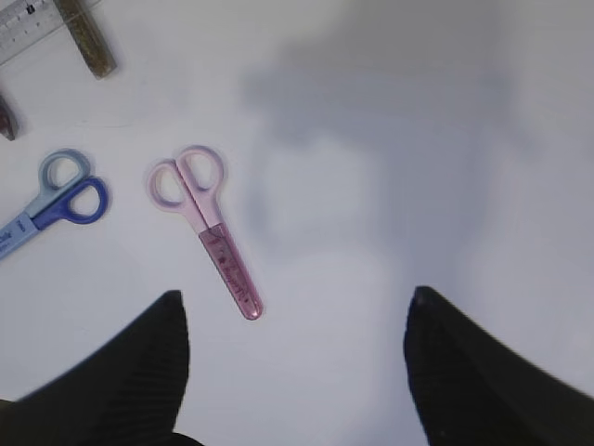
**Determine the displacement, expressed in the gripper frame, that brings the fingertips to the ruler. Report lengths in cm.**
17.5 cm to the left, 5.8 cm up and 23.9 cm forward in the gripper frame.

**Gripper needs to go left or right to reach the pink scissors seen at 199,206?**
Left!

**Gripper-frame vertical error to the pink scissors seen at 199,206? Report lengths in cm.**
The TCP, moving up or down in the gripper's own frame to center on the pink scissors seen at 199,206, needs to go 5.4 cm down.

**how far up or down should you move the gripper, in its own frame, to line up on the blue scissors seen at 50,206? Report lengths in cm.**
In the tool frame, the vertical correction needed to align with the blue scissors seen at 50,206 is 5.8 cm down.

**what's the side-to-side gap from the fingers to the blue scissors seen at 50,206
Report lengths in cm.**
16.5 cm to the left, roughly.

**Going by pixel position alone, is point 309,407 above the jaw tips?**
No.

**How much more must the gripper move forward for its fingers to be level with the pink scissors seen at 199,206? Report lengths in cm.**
Approx. 18.1 cm.

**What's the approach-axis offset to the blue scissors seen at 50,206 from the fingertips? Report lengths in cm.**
Roughly 19.2 cm.

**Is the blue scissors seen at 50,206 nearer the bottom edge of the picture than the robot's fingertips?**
No.

